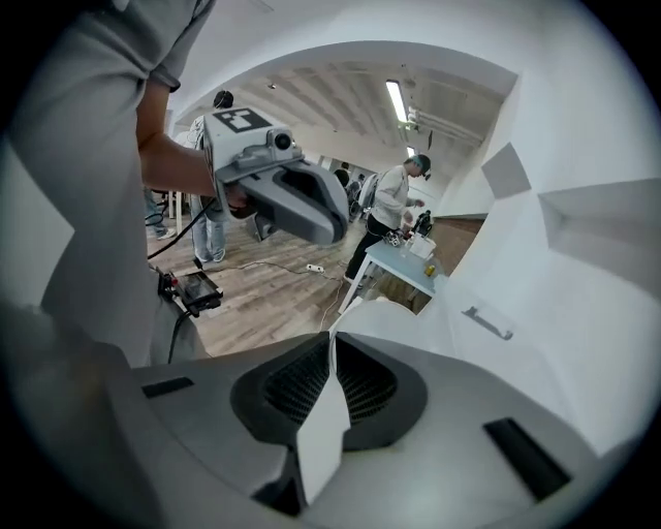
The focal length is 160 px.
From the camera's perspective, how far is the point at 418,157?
123.8 centimetres

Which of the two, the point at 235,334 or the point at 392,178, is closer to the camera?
the point at 235,334

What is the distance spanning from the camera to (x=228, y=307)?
44.89 inches

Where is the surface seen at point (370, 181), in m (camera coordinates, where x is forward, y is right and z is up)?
(1.475, 0.395, 0.827)

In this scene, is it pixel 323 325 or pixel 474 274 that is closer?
pixel 474 274

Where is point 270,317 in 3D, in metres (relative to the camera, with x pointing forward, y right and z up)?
(1.226, -0.519, -0.470)

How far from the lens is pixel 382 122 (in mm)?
3251

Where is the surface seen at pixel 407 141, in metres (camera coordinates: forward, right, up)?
(2.919, 1.776, 2.840)

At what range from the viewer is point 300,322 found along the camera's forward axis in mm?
1293

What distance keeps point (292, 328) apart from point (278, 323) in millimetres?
125

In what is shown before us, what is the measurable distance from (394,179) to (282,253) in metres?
1.65

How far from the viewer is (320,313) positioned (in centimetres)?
146.1

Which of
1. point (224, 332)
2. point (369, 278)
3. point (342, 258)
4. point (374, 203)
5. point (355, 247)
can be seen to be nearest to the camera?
point (224, 332)

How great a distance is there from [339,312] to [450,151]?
417.0 centimetres

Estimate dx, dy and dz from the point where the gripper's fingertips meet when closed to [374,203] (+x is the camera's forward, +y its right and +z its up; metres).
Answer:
(1.404, 0.442, 0.655)

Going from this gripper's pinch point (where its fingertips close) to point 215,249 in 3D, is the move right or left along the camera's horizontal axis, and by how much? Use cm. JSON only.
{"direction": "left", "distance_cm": 123.3}

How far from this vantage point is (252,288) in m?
1.41

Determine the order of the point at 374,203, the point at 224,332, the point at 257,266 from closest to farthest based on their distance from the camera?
the point at 224,332
the point at 374,203
the point at 257,266

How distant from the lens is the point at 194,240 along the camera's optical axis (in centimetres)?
131.3

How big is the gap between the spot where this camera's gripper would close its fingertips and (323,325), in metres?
1.35

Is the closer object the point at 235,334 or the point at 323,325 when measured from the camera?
the point at 235,334

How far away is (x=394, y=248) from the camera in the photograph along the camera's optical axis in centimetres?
153.6

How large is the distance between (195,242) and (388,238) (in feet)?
6.73

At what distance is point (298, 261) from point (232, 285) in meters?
0.93

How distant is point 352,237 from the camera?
387.0 cm

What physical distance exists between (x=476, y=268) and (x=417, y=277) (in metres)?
0.54

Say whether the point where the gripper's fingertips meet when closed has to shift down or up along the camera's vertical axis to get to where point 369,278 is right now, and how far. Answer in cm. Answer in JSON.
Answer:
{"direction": "down", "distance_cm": 19.6}
